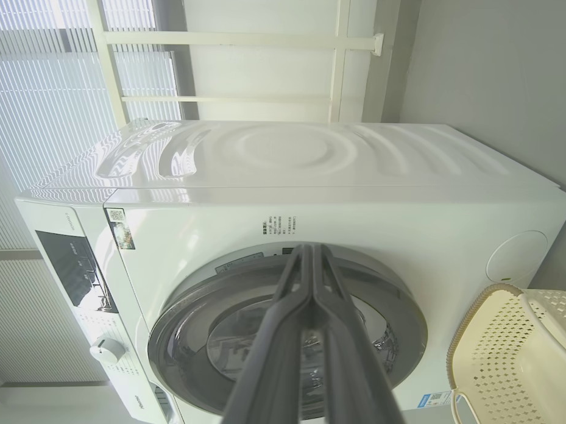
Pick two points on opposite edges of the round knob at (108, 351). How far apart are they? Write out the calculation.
Physical size ~ 5.3 cm
Edge pixels: (93, 343), (120, 358)
Size in the image = sqrt((120 - 93)**2 + (358 - 343)**2) = 31 px
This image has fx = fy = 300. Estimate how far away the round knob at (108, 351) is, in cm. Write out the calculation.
Distance from the camera = focal length * physical size / size in the image = 300 * 5.3 / 31 = 51.3 cm
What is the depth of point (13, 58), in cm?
115.3
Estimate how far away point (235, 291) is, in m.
0.43
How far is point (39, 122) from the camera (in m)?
1.28
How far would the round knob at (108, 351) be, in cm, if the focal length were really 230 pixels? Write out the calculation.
Distance from the camera = focal length * physical size / size in the image = 230 * 5.3 / 31 = 39.3 cm
